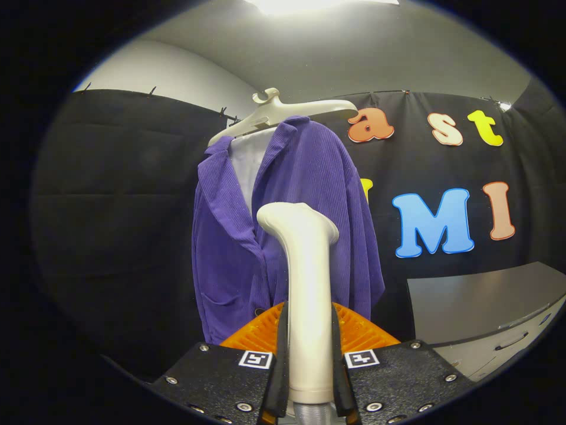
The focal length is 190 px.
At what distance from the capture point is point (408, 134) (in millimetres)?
722

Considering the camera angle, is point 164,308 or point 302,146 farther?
point 164,308

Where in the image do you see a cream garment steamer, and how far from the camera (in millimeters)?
[308,277], 119 millimeters

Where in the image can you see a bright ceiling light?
[302, 5]

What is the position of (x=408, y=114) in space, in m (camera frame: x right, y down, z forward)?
(0.624, -0.606, 0.724)

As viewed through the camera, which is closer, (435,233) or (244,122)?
(244,122)

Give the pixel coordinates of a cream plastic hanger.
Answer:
(279,113)

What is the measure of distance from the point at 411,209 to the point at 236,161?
712 millimetres

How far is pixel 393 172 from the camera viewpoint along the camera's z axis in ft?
2.465

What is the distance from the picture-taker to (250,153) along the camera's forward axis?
378 mm

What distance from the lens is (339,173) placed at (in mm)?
293

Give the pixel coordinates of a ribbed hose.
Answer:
[311, 411]

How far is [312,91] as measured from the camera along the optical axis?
8.146 feet

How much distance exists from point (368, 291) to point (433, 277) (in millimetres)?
603

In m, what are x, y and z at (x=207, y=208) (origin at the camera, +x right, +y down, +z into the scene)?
(-0.151, -0.011, 0.366)

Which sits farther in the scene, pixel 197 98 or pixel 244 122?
pixel 197 98

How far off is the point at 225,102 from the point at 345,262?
7.699ft

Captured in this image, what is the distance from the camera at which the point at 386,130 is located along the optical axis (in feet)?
2.586

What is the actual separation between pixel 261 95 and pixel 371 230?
308.8cm

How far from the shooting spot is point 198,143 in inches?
41.28

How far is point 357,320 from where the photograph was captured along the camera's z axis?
0.093 meters

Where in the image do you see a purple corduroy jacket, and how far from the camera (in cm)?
[302,195], 30.0 cm

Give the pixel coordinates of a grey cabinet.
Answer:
(485, 301)
